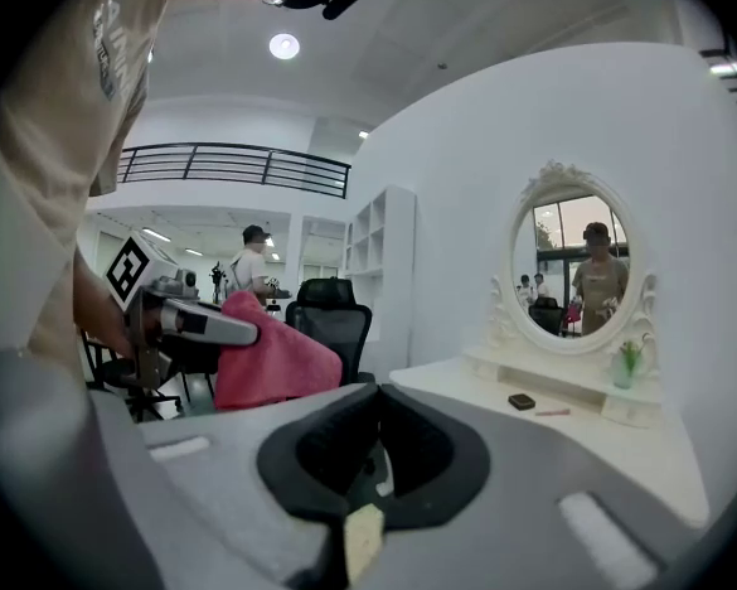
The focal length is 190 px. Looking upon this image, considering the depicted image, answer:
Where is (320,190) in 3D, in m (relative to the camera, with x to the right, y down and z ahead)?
(-0.922, -1.950, 3.262)

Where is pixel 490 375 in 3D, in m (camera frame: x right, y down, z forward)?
(0.483, 0.324, 0.640)

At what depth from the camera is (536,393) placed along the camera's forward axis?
47.6 centimetres

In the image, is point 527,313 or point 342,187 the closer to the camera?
point 527,313

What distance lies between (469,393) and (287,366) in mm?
625

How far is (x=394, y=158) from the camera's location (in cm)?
176.6

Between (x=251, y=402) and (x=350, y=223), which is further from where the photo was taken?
(x=350, y=223)

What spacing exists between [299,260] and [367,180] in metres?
1.67

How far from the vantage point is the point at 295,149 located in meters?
3.02

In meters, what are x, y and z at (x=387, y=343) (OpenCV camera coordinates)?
(0.138, 0.361, 1.379)

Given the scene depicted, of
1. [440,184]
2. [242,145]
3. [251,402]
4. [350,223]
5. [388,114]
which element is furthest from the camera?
[388,114]

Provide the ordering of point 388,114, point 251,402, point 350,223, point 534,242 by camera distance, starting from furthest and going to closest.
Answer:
point 388,114 → point 350,223 → point 534,242 → point 251,402

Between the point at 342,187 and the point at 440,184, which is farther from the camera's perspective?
the point at 342,187

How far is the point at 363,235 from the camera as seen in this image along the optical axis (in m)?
1.83

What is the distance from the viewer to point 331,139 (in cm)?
339.8

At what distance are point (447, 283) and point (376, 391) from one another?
1.11m

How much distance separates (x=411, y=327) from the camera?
1.43m

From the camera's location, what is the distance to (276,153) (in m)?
2.88

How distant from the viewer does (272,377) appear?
189 millimetres

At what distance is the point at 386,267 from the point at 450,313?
55.5 centimetres

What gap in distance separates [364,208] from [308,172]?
2.32 m

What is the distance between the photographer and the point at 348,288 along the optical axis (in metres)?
1.13

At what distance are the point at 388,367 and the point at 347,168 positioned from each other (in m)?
3.79
